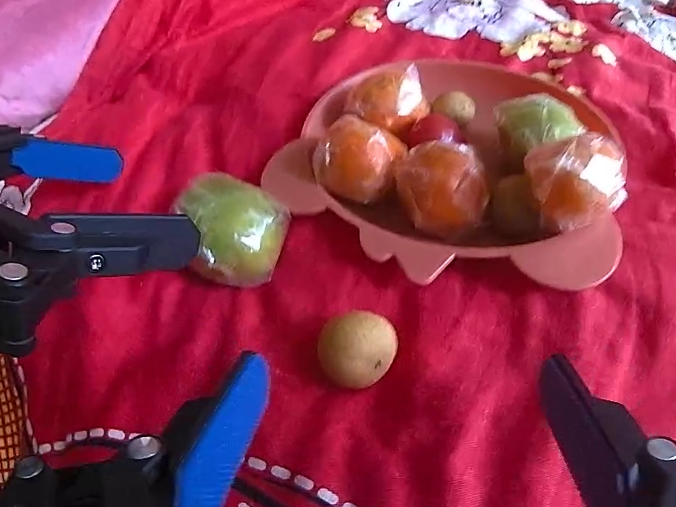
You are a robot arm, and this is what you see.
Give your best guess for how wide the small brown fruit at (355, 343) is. 25 mm
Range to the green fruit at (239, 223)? 160 mm
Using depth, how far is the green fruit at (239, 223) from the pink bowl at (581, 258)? 130 mm
